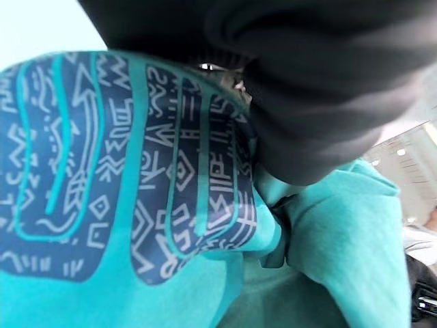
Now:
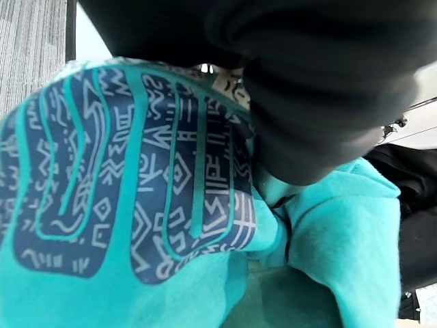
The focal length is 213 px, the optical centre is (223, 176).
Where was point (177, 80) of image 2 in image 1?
moved
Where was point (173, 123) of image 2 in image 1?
moved
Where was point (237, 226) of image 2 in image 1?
moved
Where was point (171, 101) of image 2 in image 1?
moved
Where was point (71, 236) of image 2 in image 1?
moved
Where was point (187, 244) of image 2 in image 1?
moved
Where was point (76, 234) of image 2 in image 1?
moved
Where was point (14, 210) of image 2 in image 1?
out of view
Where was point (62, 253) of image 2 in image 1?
moved
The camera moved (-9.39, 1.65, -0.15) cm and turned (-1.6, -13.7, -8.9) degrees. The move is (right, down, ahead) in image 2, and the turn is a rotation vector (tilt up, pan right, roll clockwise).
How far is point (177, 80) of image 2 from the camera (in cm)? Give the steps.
Same point in image 1: it moved, so can't triangulate
Estimated depth ≈ 8.5 cm
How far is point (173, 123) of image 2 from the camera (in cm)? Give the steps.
Same point in image 1: it moved, so can't triangulate
Estimated depth ≈ 8.4 cm
